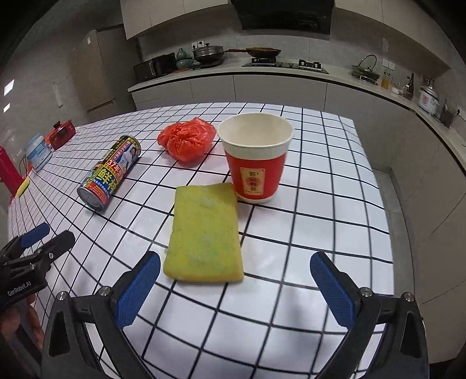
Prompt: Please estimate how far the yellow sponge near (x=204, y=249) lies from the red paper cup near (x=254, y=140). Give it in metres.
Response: Around 0.121 metres, point to point.

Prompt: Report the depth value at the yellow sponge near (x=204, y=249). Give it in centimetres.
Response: About 14.4 centimetres from the camera.

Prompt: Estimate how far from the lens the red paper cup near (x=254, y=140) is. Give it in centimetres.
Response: About 18.2 centimetres.

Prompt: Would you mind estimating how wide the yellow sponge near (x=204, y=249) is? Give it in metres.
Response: Approximately 0.061 metres.

